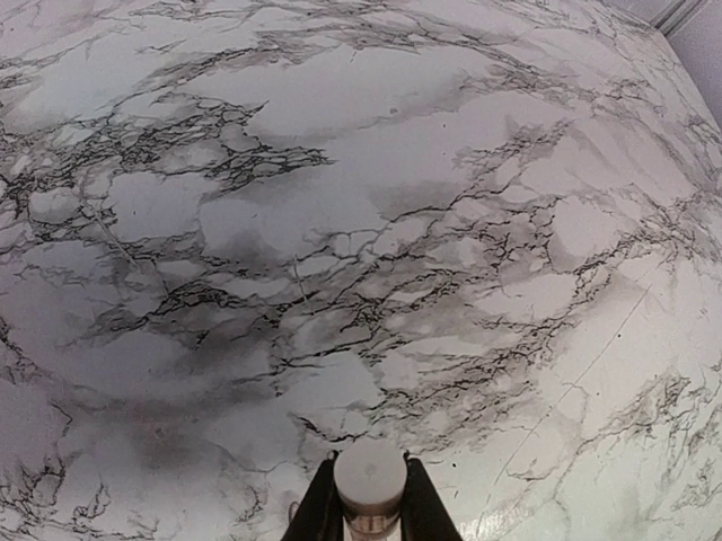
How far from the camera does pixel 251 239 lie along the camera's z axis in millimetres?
181

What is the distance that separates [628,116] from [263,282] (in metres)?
0.355

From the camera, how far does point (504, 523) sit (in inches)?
6.51

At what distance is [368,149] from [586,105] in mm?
213

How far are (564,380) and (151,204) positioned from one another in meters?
0.247

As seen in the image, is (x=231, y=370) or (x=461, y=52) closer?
(x=231, y=370)

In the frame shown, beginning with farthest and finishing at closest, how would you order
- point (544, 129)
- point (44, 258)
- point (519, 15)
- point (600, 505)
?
point (519, 15) → point (544, 129) → point (600, 505) → point (44, 258)

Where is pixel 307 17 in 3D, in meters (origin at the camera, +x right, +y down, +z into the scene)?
(-0.045, -0.192, 0.233)

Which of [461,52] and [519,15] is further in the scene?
[519,15]

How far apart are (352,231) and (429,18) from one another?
20.7 cm

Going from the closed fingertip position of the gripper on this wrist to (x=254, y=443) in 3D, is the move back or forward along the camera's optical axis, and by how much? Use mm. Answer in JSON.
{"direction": "forward", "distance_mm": 63}

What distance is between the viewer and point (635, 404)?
201mm

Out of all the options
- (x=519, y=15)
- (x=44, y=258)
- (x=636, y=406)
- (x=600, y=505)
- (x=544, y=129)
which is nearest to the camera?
(x=44, y=258)

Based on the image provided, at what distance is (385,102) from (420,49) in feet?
0.222

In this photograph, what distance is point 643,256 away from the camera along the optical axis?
0.236 meters

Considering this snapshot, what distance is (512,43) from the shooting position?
273mm

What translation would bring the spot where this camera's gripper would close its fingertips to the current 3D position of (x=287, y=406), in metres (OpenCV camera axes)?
(-0.038, 0.005, 0.070)

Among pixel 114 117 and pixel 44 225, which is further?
pixel 114 117

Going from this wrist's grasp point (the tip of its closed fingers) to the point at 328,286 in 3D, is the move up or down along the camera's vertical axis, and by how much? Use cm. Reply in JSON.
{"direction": "up", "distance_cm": 4.9}

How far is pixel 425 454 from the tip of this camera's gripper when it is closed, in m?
0.087

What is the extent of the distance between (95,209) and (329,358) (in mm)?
150

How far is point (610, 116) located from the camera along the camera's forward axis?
0.275m

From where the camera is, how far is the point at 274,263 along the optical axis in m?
0.180

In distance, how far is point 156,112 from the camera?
0.190 meters

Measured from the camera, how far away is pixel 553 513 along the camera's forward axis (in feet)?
0.561

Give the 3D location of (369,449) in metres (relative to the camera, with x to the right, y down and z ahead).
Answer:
(0.000, 0.035, 0.074)

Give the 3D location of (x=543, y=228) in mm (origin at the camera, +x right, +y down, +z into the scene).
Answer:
(109, -31, 219)
